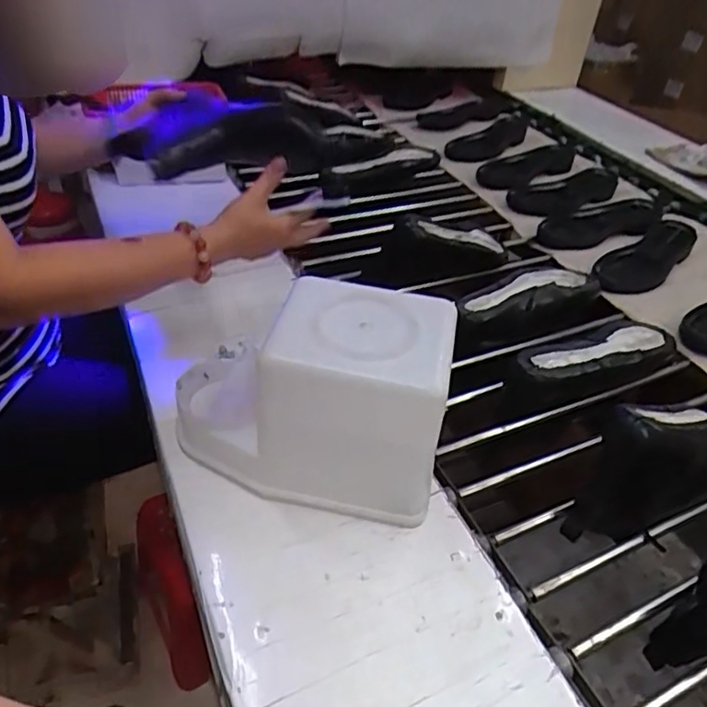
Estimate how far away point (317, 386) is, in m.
0.48
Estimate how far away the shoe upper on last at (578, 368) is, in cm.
75.3
